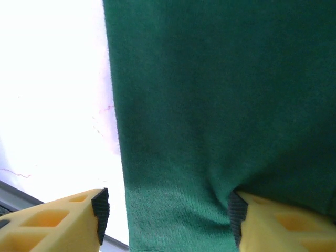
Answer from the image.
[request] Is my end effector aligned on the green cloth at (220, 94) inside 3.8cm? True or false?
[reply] False
